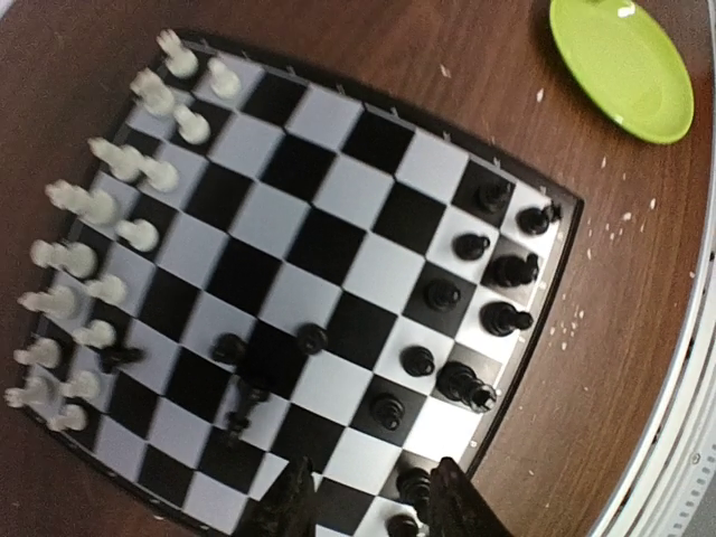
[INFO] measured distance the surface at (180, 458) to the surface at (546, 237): 0.239 m
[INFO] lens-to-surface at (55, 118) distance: 0.194 m
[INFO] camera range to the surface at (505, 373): 0.190 m
